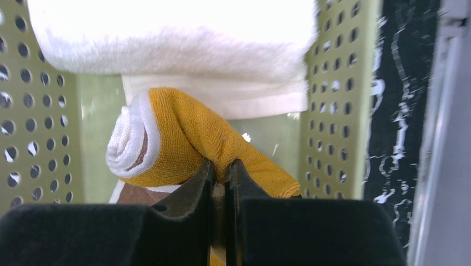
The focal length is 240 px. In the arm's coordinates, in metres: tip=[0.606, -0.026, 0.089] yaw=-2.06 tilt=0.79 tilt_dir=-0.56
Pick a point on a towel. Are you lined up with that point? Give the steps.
Towel: at (170, 133)
Spot straight below the gripper: (218, 147)
Offset right in the image ≈ -0.030 m
Offset up in the image ≈ 0.019 m
Image right, in the arm's axes = (cos(yaw), sin(yaw)) = (cos(-2.06), sin(-2.06)) = (-0.470, -0.883)
Image up, in the arm's axes = (-sin(yaw), cos(yaw)) = (0.883, -0.470)
Move = offset right * image right + offset up * image up = -0.030 * (-0.470, -0.883) + 0.019 * (0.883, -0.470) = (0.031, 0.018) m
Target = tip + move = (0.606, -0.026) + (0.031, 0.018) = (0.637, -0.008) m
Length of the move = sqrt(0.031^2 + 0.018^2) = 0.036 m
Lined up (within 0.02 m)? 0.036 >= 0.02, so no
